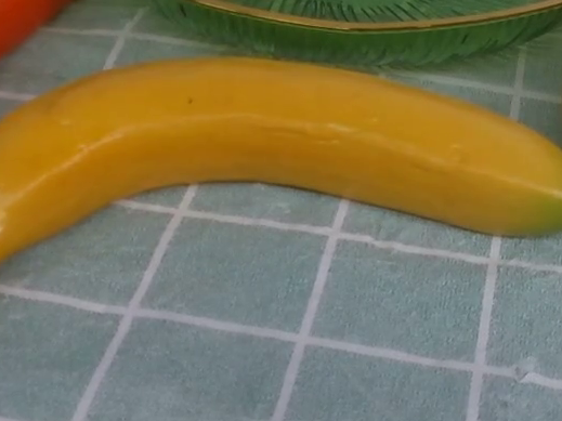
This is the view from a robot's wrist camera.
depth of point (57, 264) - 29.0 cm
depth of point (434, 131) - 27.9 cm
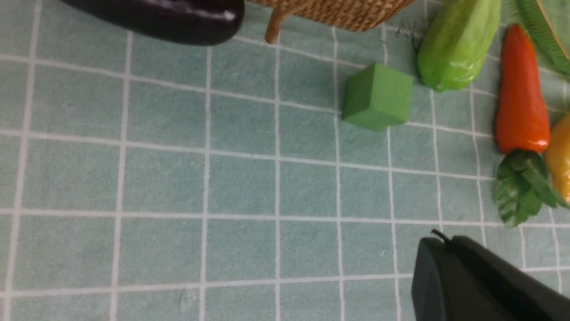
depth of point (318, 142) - 30.6 cm
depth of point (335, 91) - 32.4 cm
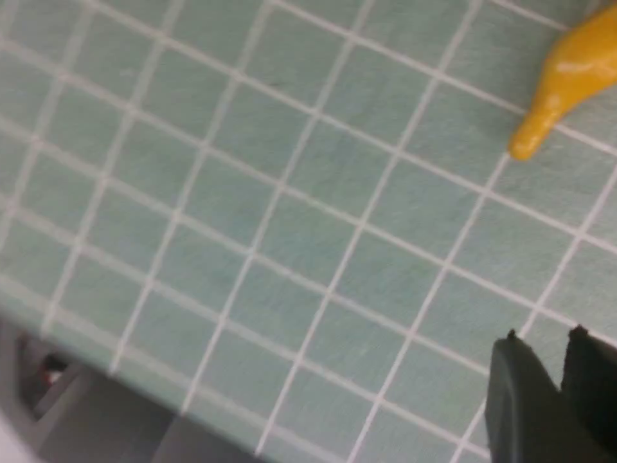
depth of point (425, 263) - 30.4 cm
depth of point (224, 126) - 32.7 cm
